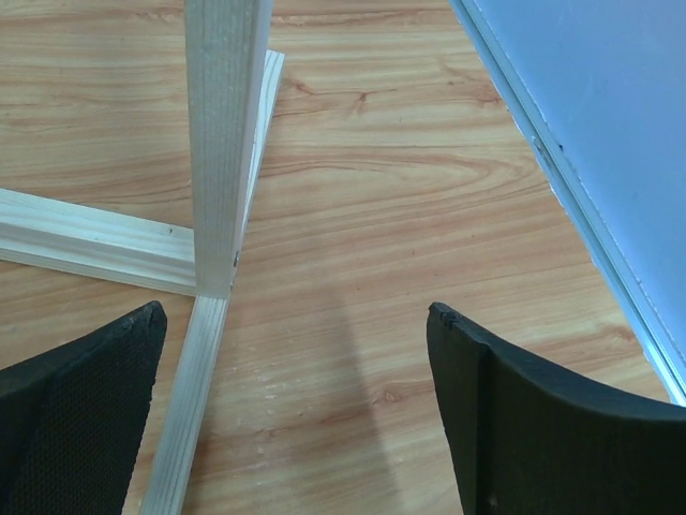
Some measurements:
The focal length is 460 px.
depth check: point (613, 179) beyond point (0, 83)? yep
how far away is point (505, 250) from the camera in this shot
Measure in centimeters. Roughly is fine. approx. 26 cm
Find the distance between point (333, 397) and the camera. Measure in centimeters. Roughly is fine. approx. 20 cm
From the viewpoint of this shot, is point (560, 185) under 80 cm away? yep
